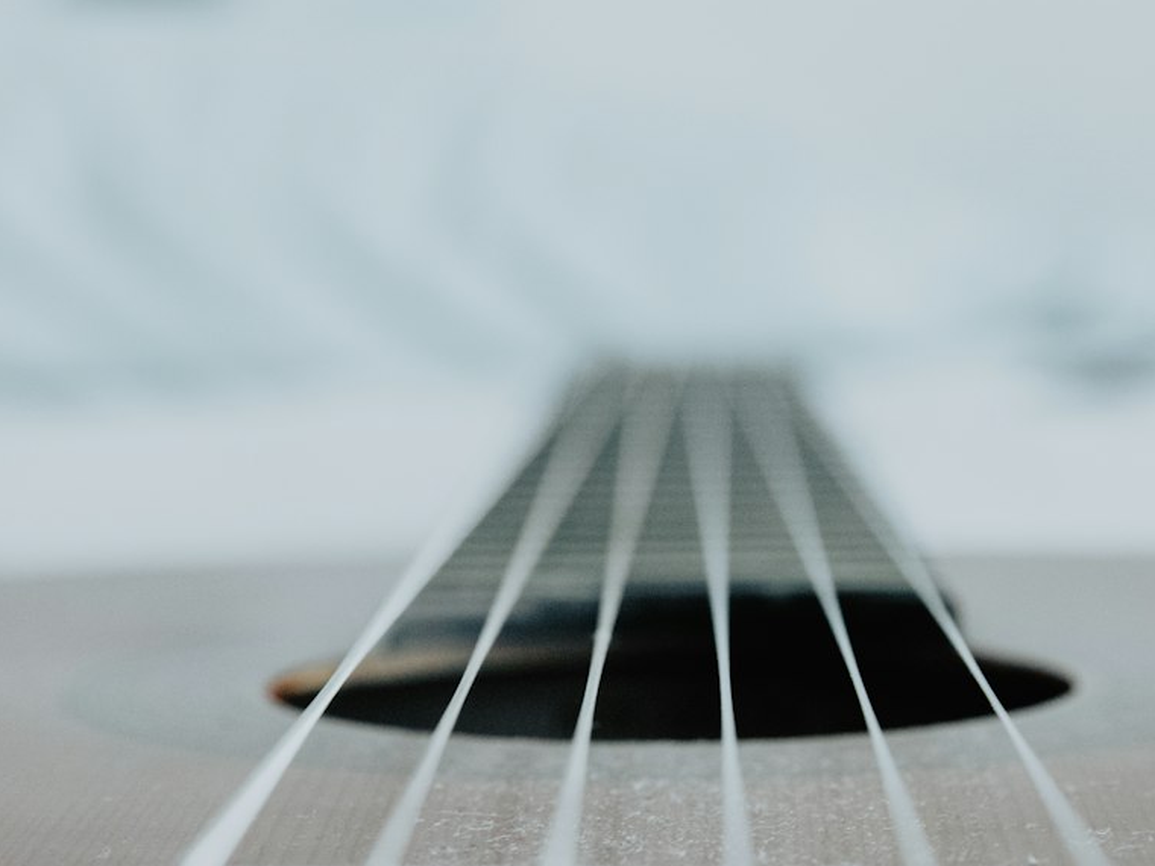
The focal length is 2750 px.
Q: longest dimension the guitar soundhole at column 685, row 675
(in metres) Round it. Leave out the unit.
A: 0.09
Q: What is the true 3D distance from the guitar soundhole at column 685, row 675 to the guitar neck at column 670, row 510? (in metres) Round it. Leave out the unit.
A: 0.03
